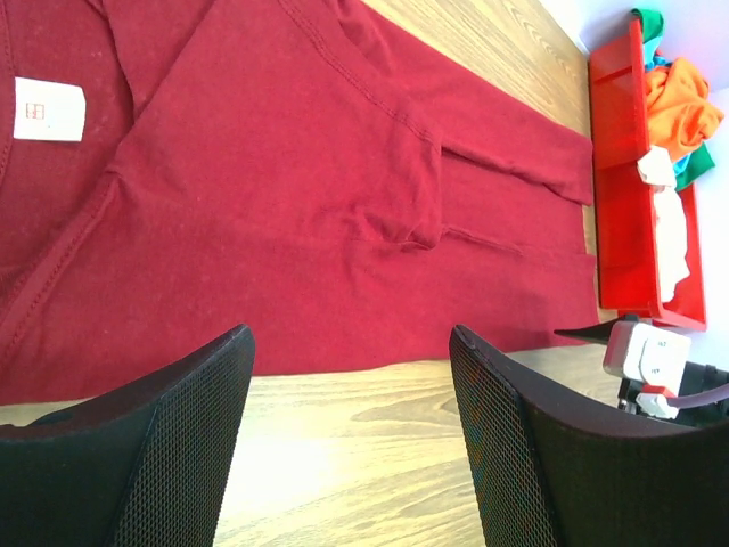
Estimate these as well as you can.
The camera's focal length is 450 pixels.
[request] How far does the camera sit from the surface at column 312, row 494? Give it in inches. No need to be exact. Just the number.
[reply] 11
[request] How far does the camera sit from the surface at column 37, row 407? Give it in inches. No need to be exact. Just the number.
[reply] 7
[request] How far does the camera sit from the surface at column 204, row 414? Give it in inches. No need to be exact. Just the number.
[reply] 4
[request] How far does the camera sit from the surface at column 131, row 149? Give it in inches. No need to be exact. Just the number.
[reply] 8
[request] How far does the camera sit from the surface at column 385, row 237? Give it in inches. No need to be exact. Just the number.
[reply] 13
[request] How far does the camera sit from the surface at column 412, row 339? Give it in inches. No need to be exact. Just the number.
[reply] 14
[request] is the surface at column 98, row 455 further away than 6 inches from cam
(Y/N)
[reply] N
